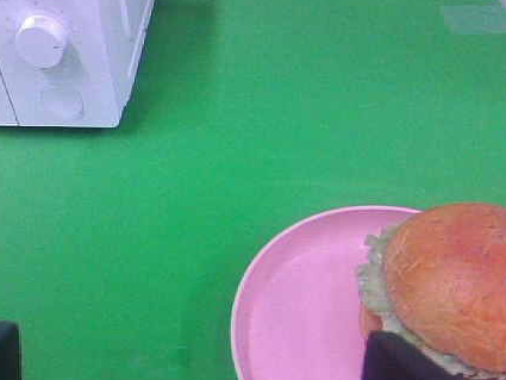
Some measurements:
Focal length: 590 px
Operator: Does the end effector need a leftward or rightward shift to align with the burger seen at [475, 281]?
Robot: right
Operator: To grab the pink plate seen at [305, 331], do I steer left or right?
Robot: right
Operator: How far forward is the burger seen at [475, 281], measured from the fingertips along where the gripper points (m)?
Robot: 0.155 metres
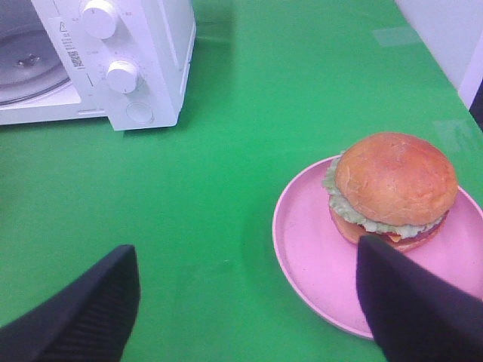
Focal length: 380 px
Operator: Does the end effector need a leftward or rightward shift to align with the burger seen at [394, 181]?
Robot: right
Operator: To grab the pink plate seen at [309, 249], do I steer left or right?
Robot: right
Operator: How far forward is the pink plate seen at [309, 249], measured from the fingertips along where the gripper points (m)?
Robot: 0.238 metres
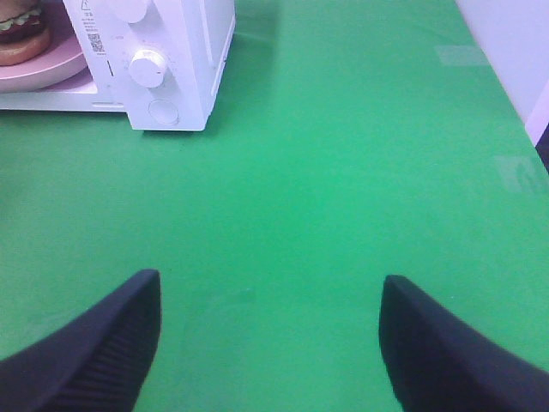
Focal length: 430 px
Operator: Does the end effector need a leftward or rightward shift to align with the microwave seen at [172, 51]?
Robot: left
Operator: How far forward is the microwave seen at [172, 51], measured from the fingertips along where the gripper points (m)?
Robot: 0.369 metres
